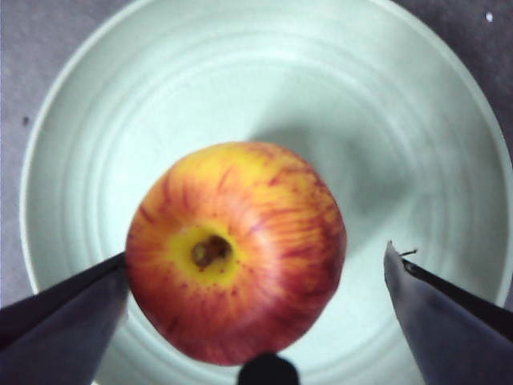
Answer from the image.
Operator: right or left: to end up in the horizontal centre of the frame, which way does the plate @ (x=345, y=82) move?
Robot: Left.
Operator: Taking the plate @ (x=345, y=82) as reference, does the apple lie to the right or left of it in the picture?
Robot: Left.
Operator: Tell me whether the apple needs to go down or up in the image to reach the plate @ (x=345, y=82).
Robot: Up.
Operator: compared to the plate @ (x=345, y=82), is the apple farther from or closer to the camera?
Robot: Closer.
